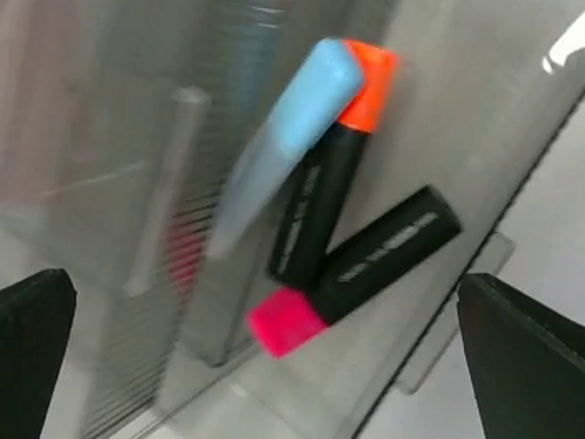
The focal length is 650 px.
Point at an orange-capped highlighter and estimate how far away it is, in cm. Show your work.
Position in the image: (327, 169)
Edges: (288, 286), (373, 47)
Apparent span = √((373 - 288)² + (286 - 47)²) = 254 px
Real span ≈ 10.5 cm
Distance = focal length · real span / apparent span = 650 · 10.5 / 254 = 26.9 cm
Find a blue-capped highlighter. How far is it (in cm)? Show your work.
Position in the image: (330, 78)
Edges: (217, 215), (350, 52)
Apparent span = √((350 - 217)² + (215 - 52)²) = 210 px
Real span ≈ 8.3 cm
Distance = focal length · real span / apparent span = 650 · 8.3 / 210 = 25.7 cm
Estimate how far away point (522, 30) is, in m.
0.289
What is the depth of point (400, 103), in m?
0.319
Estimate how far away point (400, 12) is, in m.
0.311
